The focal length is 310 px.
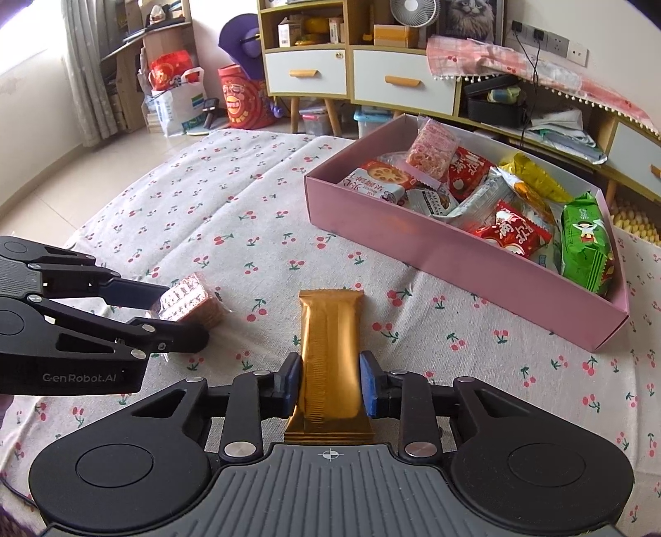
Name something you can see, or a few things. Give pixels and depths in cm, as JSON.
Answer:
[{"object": "gold foil bar", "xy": [329, 355], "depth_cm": 13.3}]

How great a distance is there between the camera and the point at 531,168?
212mm

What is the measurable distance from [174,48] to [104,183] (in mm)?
918

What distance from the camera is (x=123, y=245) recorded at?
0.848 feet

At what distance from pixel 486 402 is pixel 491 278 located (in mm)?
125

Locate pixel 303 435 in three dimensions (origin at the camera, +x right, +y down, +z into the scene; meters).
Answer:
(-0.011, 0.059, 0.110)

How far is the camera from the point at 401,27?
71.2cm

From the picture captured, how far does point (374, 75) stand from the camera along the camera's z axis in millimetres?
868

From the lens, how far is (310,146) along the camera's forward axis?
0.36 metres

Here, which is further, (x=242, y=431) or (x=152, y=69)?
(x=152, y=69)

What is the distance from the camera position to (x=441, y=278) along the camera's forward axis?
20.8cm

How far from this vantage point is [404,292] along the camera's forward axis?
0.20 meters

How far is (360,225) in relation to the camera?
21.8 centimetres

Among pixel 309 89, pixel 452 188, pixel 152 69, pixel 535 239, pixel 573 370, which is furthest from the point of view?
pixel 152 69

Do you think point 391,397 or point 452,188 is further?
point 452,188

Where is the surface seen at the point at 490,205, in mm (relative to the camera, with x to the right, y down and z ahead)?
(127, -63, 218)

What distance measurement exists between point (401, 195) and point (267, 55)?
45.93 inches

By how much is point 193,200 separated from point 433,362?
0.912ft
